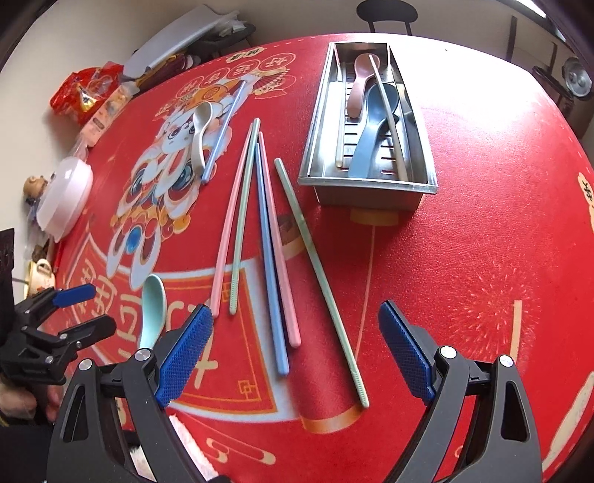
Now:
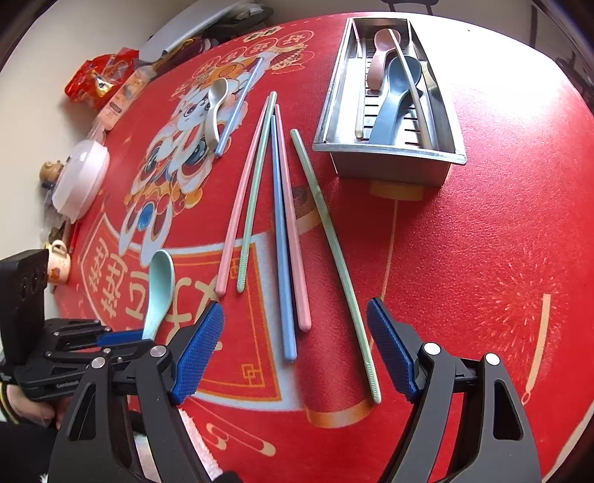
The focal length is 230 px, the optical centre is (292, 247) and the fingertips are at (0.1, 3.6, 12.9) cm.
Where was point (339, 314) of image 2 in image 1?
[326, 331]
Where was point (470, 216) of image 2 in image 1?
[442, 236]
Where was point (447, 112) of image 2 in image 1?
[421, 141]
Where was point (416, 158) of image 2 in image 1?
[392, 190]
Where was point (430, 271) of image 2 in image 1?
[405, 288]
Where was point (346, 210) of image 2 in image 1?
[329, 236]
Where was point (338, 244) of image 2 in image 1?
[322, 268]
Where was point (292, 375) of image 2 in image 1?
[286, 388]
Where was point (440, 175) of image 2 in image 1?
[414, 203]
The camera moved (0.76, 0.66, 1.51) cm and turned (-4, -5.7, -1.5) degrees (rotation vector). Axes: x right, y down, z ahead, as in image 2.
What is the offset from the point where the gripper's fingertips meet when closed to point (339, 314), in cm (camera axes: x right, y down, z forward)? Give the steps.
Same point in image 1: (326, 331)
Lens distortion: small
Without the rotation = (326, 331) rotated by (4, 5.7, 1.5) degrees = (347, 316)
Shift in x = 347 - 339 = 8 px, too small to triangulate
Estimated depth ≈ 14.0 cm
Right of the camera ≈ 3.0 cm
Down from the camera ≈ 4.3 cm
Offset = (right, down, depth) - fingertips = (3.0, 4.3, 14.0) - (0.1, 3.6, 12.9) = (2.9, 0.7, 1.1) cm
Between the fingers? maybe
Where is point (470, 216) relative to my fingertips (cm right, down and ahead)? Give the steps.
Same point in image 1: (442, 236)
Lens distortion: too large to triangulate
Estimated depth ≈ 12.4 cm
Right of the camera ≈ 12.5 cm
Down from the camera ≈ -2.2 cm
Offset = (right, down, depth) - fingertips = (12.5, -2.2, 12.4) - (0.1, 3.6, 12.9) = (12.4, -5.8, -0.5) cm
Between the fingers? no
